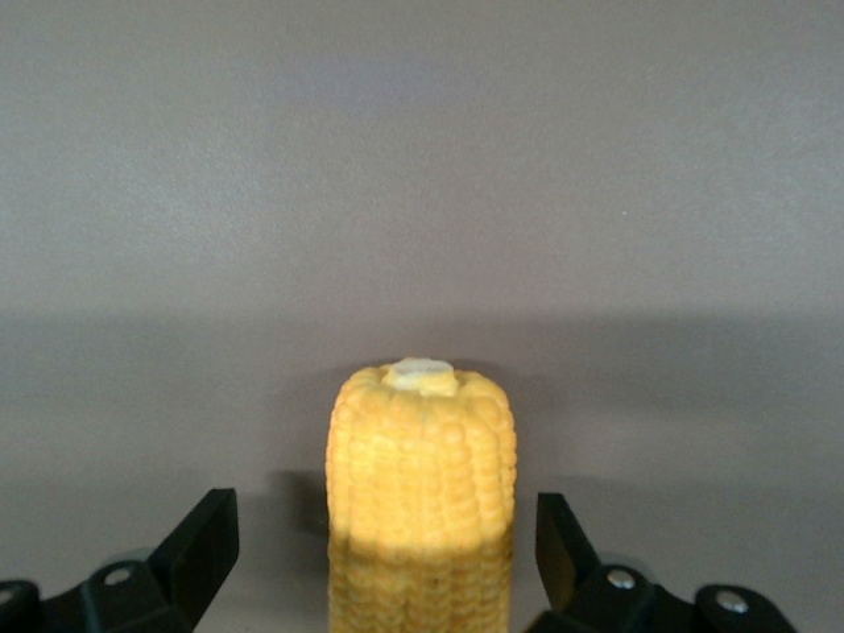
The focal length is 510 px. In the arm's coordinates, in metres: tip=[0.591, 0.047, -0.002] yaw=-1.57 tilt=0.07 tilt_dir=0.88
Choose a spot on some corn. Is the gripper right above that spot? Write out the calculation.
Corn: at (420, 454)
Spot straight below the gripper: (391, 504)
Gap right in the image ~ 0.012 m
Gap up in the image ~ 0.030 m
Image right, in the arm's axes = (cos(yaw), sin(yaw)) = (cos(-1.57), sin(-1.57)) = (0.001, -1.000)
Image up, in the arm's axes = (-sin(yaw), cos(yaw)) = (1.000, 0.001)
Move = gap right * image right + gap up * image up = 0.012 * (0.001, -1.000) + 0.030 * (1.000, 0.001) = (0.030, -0.012) m
Goal = tip + move = (0.591, 0.047) + (0.030, -0.012) = (0.621, 0.035) m
Length of the move = sqrt(0.030**2 + (-0.012)**2) = 0.032 m
Lined up (within 0.02 m)? 0.032 >= 0.02, so no
